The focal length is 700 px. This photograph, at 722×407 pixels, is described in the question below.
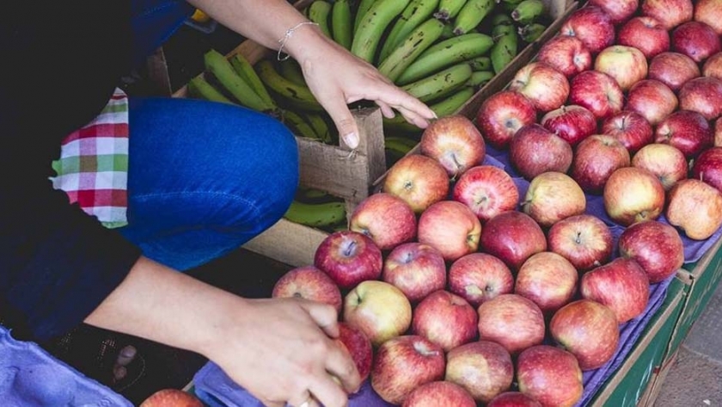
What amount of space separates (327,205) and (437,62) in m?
0.79

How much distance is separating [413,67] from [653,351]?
1.50m

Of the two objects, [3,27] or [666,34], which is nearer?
[3,27]

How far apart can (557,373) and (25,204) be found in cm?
102

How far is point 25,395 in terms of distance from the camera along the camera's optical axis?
64.8 inches

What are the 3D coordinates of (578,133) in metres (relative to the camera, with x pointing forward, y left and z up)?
(2.12, -0.66, 0.21)

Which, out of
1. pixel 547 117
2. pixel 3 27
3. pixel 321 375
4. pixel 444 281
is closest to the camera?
pixel 321 375

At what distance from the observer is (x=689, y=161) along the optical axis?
2.11m

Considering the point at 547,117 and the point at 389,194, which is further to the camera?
the point at 547,117

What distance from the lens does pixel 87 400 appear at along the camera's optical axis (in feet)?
5.15

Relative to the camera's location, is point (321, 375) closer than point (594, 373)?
Yes

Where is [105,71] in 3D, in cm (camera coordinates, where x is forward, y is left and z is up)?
(166, 61, 31)

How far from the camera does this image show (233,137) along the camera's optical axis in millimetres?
2053

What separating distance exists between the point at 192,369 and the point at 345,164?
91cm

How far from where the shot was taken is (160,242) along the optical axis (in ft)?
6.86

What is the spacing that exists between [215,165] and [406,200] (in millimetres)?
557

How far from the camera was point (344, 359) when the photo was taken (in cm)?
111

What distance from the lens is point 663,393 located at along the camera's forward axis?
2.32 meters

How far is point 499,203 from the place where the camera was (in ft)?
6.02

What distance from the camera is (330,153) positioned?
2168 millimetres

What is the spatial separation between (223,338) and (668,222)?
1.38m

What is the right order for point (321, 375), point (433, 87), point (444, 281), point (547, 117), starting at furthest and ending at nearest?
1. point (433, 87)
2. point (547, 117)
3. point (444, 281)
4. point (321, 375)

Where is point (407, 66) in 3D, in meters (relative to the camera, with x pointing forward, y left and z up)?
(2.89, -0.19, 0.57)
